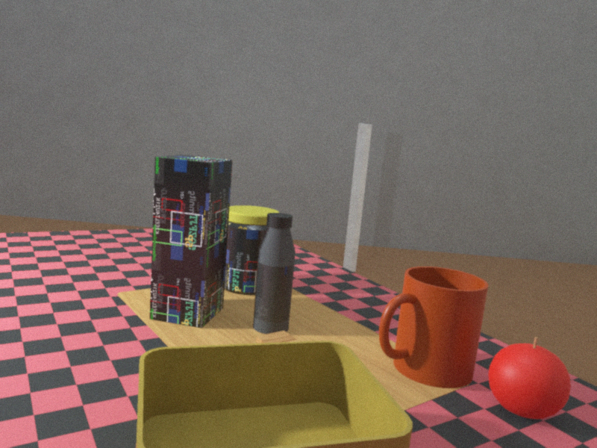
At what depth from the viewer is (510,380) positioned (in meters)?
0.443

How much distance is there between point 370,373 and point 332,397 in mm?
73

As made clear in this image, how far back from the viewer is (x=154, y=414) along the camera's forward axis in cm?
40.4

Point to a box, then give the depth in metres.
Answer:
[189,238], 0.573 metres

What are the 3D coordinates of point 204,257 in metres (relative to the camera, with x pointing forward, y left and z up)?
(0.574, 0.107, -0.039)

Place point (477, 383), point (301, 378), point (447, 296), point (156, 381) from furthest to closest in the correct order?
point (477, 383), point (447, 296), point (301, 378), point (156, 381)

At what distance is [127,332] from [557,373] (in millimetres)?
435

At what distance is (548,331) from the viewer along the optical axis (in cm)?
256.9

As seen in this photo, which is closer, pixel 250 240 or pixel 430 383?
pixel 430 383

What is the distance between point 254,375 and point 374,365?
0.536ft

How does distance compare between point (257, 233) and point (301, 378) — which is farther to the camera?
point (257, 233)

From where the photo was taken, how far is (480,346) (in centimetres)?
61.3

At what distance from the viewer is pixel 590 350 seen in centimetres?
237.6

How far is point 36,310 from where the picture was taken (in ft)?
1.972

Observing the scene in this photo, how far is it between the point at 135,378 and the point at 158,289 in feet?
0.471

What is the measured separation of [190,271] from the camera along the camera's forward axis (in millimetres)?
580

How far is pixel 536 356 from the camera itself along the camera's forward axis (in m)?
0.445

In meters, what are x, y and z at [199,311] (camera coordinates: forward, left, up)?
(0.587, 0.115, -0.102)

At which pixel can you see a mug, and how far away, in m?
(436, 326), 0.490 m

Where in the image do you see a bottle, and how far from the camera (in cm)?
(274,275), 57.6 cm
